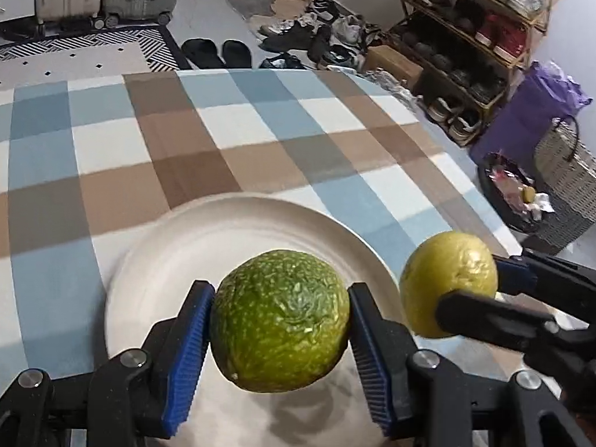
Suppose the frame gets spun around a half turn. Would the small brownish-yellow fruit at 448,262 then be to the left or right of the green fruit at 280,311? left
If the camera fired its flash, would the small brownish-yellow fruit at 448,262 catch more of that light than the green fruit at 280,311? no
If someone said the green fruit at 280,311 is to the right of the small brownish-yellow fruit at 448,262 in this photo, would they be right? no
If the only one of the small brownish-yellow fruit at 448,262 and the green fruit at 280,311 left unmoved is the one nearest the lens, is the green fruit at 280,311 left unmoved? yes
